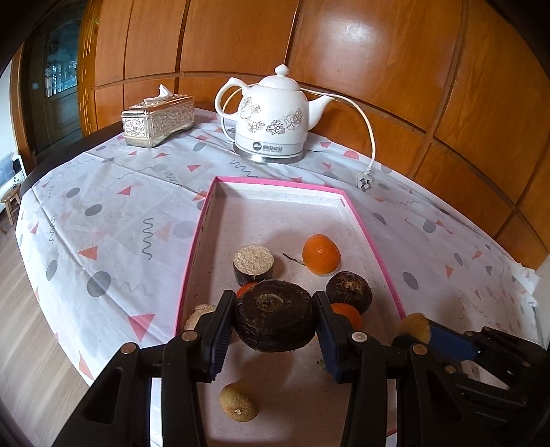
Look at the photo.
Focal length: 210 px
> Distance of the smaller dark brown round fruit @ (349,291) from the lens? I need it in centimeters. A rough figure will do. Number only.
17
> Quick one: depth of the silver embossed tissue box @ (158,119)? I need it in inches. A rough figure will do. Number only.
14
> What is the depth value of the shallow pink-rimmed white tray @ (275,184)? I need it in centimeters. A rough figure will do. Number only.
28
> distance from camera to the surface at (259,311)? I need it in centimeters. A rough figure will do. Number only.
10
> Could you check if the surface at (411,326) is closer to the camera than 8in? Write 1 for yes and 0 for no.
1
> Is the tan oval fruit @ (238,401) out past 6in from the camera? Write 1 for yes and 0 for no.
0
